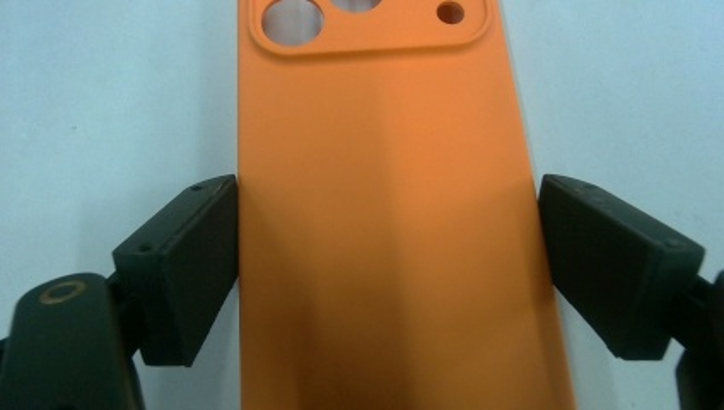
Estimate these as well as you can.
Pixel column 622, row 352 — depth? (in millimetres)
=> 68 mm
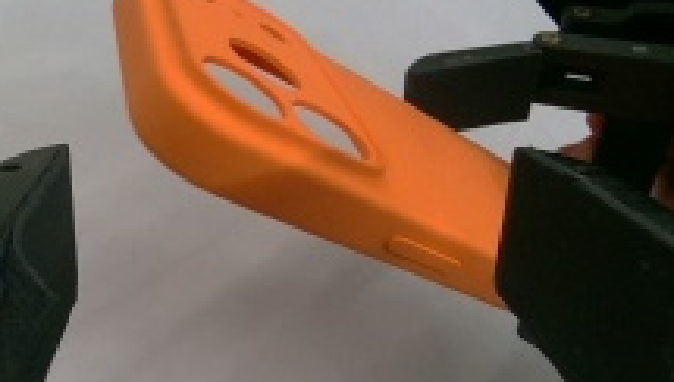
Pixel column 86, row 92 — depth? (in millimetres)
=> 232 mm
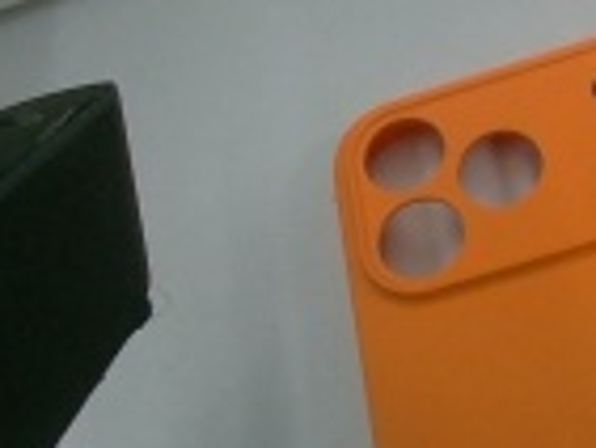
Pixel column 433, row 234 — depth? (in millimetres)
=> 178 mm
